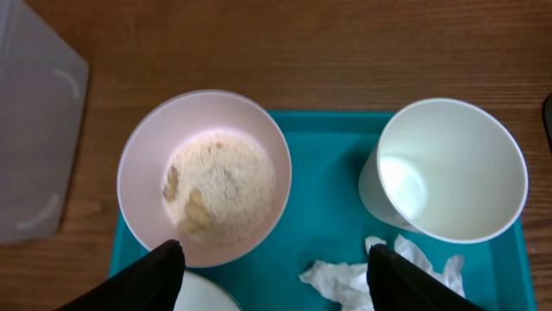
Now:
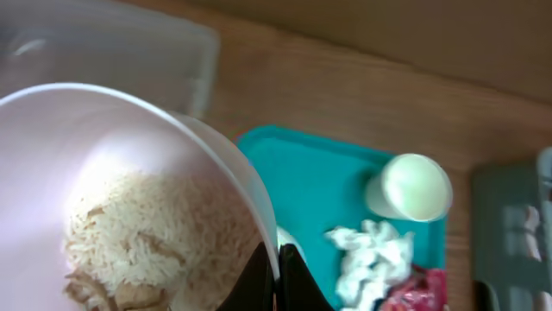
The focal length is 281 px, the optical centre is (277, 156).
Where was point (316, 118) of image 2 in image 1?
[258, 81]
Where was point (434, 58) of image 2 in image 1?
out of view
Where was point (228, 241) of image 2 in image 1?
moved
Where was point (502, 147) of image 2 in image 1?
out of view
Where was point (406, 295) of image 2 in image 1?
out of view
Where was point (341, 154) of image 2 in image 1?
[307, 128]
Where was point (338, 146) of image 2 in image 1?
[299, 116]
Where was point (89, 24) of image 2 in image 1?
out of view
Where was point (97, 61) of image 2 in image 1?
out of view
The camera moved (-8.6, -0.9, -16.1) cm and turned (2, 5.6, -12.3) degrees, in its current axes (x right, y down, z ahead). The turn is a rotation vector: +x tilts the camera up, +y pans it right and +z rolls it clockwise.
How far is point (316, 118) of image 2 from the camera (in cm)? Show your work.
Same point in image 1: (258, 81)
Lens distortion: small
Without the rotation = (258, 81) rotated by (-2, -5.6, 12.3) degrees = (246, 86)
Disparity in x = 246 − 316 = -70 px
Pixels from centre = 246 − 277 = -31 px
Depth = (focal length × move right − pixels from centre × move ahead) ÷ disparity = (281 × (-8.6) − (-31) × (-16.1)) ÷ (-70) = (-2416.6 − 499.1) ÷ (-70) = -2915.7 ÷ (-70) = 41.7 cm
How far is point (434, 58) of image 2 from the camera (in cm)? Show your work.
Same point in image 1: out of view, so can't triangulate
Estimated depth ≈ 43.1 cm
